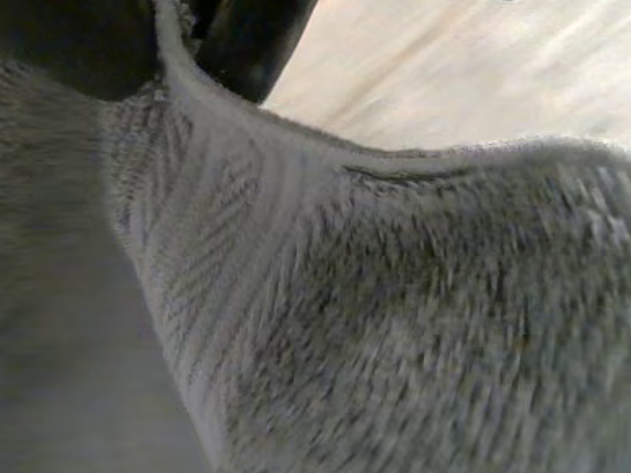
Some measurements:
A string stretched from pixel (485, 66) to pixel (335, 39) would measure 6.8 inches.
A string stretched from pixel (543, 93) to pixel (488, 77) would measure 2.4 inches.
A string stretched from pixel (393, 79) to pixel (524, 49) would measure 6.0 inches.
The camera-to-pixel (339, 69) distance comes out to 29.0 inches.
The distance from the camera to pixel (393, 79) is 28.8 inches.
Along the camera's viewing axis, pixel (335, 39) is 29.6 inches out.
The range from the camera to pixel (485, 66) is 29.1 inches.
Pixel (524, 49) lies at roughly 29.3 inches from the camera.
